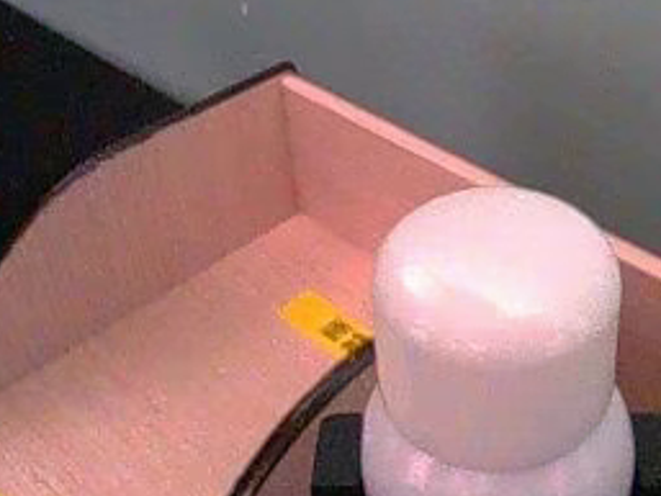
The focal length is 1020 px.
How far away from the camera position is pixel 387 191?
12.01 inches

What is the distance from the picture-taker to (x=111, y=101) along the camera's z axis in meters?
0.604

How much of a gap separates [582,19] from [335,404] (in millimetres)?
179

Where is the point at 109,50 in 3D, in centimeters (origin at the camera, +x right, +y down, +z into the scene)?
(-13.8, -12.5, 64.6)

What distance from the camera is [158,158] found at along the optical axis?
1.002 ft

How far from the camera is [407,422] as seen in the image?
139mm

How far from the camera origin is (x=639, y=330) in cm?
24.7

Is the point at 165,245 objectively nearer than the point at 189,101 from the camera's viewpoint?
Yes

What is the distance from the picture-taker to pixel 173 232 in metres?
0.322

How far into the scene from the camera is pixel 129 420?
291 millimetres

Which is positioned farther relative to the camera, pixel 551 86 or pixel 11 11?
pixel 11 11

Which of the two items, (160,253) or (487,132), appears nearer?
(160,253)

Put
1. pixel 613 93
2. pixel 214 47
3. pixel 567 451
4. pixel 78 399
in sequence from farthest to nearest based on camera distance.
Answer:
pixel 214 47
pixel 613 93
pixel 78 399
pixel 567 451

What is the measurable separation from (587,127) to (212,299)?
0.485 ft

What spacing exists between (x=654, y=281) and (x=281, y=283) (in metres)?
0.131

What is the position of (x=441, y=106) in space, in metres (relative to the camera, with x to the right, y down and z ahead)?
(0.047, -0.060, 0.422)

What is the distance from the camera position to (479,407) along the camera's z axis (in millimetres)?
129

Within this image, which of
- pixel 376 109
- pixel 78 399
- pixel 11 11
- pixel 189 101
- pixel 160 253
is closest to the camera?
pixel 78 399

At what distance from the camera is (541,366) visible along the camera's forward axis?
0.124 meters

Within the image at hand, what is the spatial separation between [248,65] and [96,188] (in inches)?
9.65

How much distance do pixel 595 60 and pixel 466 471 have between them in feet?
0.780

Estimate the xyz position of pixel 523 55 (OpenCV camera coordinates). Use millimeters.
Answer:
(72, -72, 368)
